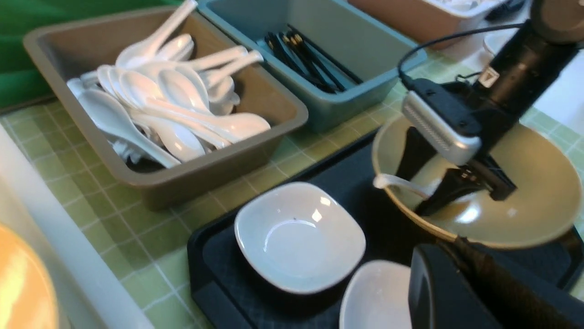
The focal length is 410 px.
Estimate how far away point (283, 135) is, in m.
0.466
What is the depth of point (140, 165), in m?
0.490
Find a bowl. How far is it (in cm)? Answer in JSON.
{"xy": [299, 234], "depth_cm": 45.4}
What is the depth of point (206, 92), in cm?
53.2
